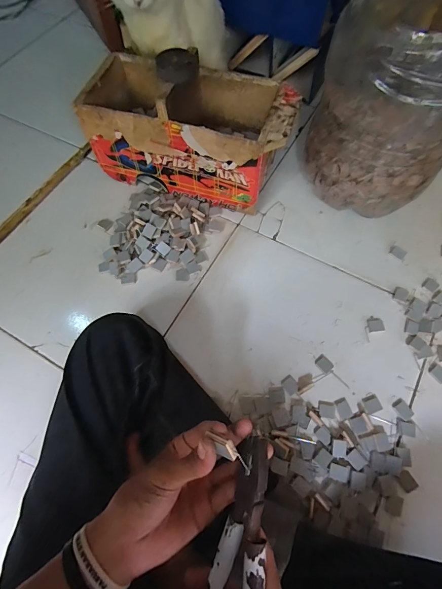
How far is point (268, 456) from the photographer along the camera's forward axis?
0.912 ft

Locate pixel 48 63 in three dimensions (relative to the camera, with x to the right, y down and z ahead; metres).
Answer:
(-0.462, -0.622, 0.905)

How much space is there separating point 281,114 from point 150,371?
0.448 meters

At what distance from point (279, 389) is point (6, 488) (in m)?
0.428

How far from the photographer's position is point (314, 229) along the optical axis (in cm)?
66.1

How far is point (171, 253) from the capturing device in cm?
62.7

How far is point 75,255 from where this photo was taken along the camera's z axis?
0.637m

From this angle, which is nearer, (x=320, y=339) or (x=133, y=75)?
(x=320, y=339)

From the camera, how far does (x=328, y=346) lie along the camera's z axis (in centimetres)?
56.6

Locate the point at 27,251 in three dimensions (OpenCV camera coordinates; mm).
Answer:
(-369, -82, 642)

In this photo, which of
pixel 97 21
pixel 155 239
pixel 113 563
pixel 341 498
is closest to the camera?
pixel 113 563

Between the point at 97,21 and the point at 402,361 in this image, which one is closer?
the point at 402,361

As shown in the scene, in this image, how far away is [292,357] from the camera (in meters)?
0.559

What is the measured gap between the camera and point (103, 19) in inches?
31.42

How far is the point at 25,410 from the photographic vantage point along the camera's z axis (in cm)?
53.7

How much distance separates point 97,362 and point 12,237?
1.266 feet

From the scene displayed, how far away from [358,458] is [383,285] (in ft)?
0.971

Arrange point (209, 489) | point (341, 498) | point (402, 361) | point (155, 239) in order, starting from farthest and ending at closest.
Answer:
point (155, 239) → point (402, 361) → point (341, 498) → point (209, 489)

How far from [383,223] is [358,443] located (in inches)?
16.05

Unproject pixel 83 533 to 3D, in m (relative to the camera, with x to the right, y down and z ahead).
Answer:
(-0.115, 0.199, 0.281)

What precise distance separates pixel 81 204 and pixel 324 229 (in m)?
0.490

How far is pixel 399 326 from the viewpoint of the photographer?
1.876ft

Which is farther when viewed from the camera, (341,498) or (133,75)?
(133,75)
